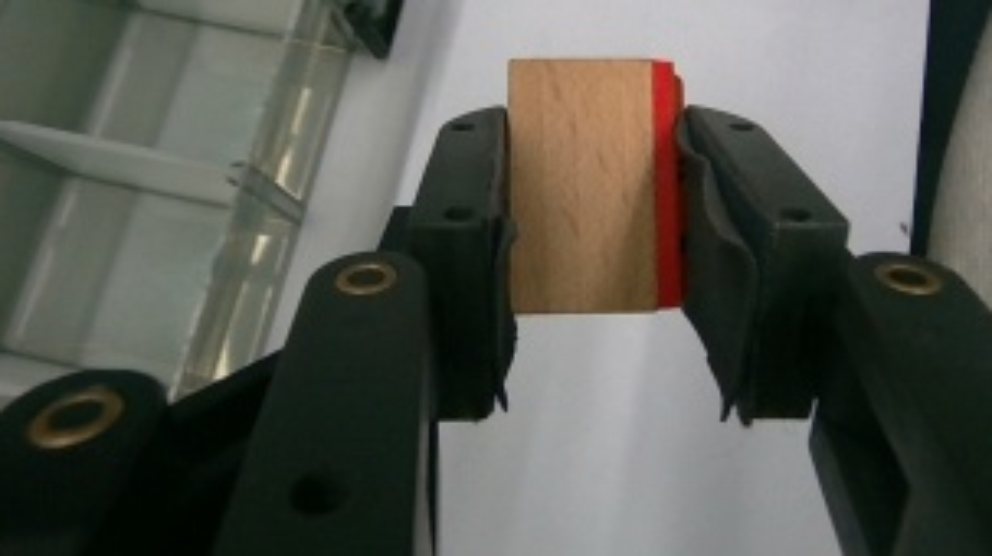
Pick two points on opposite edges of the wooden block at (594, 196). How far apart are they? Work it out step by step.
True size ≈ 3.2 cm
Opposite edges: (594, 60), (594, 312)
Size in pixels = 312 − 60 = 252 px
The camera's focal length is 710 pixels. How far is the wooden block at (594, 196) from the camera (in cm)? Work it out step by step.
Distance from the camera = focal length × true size / size in pixels = 710 × 3.2 / 252 = 9.0 cm
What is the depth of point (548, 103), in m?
0.09
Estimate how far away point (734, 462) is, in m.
0.17
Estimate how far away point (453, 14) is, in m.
0.20
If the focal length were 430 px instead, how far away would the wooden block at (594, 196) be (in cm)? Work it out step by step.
Distance from the camera = focal length × true size / size in pixels = 430 × 3.2 / 252 = 5.5 cm
